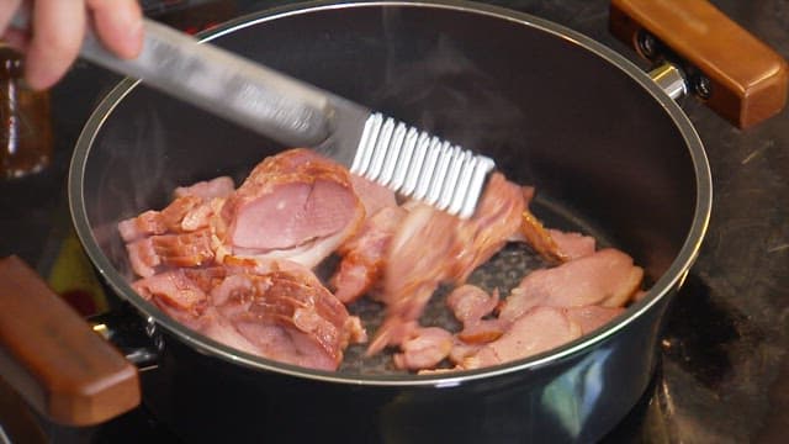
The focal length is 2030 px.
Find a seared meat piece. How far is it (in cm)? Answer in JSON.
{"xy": [259, 312], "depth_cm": 79.5}
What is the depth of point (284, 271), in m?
0.81
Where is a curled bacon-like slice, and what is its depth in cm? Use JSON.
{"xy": [443, 253], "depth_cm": 83.4}
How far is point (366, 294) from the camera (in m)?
0.83
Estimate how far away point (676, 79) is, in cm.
83.0
